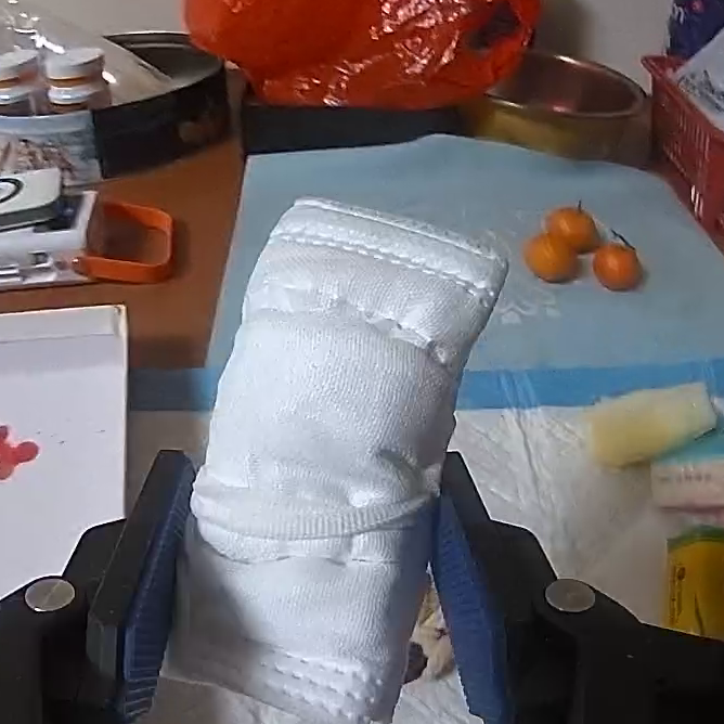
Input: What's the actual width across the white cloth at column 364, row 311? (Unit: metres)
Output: It's about 0.036m across.
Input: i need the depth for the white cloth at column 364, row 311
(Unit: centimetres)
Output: The white cloth at column 364, row 311 sits about 10.3cm away.
